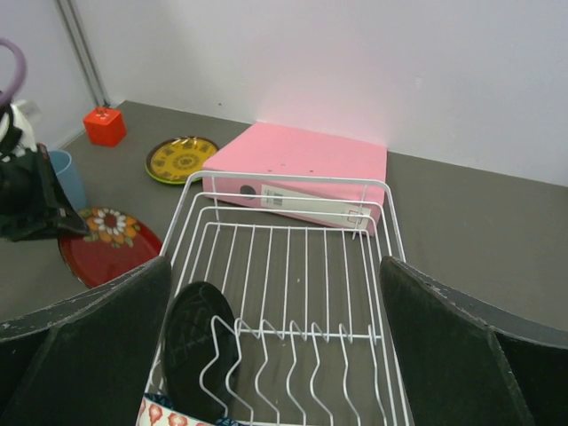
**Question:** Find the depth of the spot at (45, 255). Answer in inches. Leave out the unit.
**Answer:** 22.1

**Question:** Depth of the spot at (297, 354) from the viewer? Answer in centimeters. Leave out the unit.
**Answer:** 45.8

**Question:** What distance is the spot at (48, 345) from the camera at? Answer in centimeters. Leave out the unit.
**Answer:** 6.9

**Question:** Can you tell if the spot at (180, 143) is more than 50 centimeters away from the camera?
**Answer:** Yes

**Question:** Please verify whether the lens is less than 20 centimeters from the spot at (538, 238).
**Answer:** No

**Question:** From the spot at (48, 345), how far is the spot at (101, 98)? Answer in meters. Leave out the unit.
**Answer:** 1.015

